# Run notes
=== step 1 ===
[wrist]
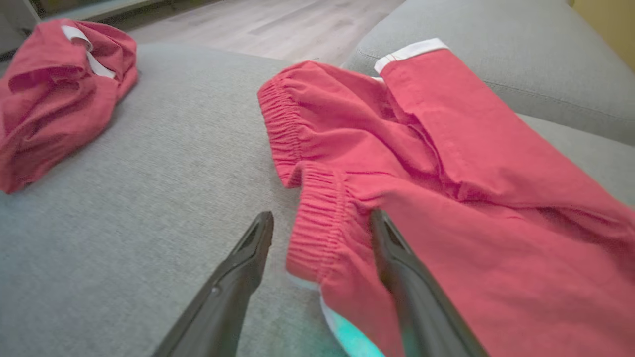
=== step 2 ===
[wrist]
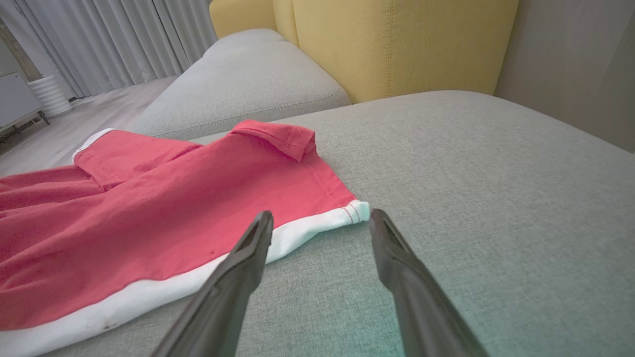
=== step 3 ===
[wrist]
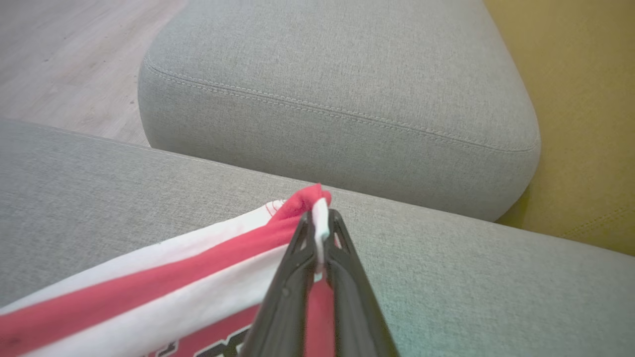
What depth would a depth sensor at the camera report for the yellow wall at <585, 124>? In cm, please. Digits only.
29.9

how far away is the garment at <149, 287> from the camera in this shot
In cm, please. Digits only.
11.3

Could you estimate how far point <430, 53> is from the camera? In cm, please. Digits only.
32.1

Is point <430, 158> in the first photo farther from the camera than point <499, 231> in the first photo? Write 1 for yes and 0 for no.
1

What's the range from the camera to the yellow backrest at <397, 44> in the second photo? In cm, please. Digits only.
46.8

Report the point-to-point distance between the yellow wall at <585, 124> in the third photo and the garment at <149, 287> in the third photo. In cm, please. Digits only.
48.3

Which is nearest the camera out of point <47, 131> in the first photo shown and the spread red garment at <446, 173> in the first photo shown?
spread red garment at <446, 173> in the first photo shown

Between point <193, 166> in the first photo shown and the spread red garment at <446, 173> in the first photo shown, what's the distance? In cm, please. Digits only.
17.4

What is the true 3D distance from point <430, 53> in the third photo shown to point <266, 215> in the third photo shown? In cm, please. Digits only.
32.2

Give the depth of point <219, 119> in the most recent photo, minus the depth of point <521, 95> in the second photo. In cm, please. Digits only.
-21.9

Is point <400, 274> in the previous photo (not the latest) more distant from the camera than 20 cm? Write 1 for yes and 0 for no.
0

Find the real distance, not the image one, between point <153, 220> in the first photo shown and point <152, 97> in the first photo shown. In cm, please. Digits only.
17.2

